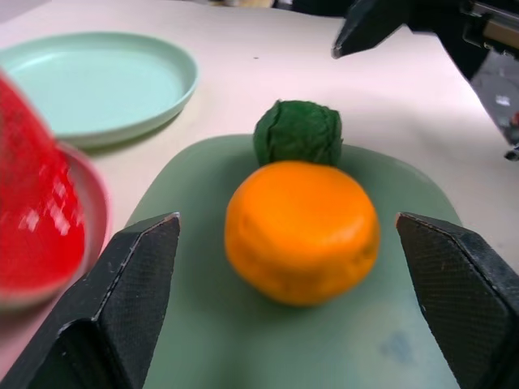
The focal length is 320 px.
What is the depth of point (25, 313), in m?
0.148
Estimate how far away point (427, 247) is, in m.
0.084
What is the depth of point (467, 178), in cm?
24.6
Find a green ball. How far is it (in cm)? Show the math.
Location: (296, 130)
Endpoints: (254, 132), (341, 133)
Apparent size = √((341 - 254)² + (133 - 132)²) = 87 px
Actual size ≈ 5.4 cm
Depth = focal length · actual size / apparent size = 320 · 5.4 / 87 = 19.9 cm
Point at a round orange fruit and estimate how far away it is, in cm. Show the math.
Location: (303, 228)
Endpoints: (225, 233), (379, 233)
Apparent size = 379 - 225 = 154 px
Actual size ≈ 7.0 cm
Depth = focal length · actual size / apparent size = 320 · 7.0 / 154 = 14.5 cm
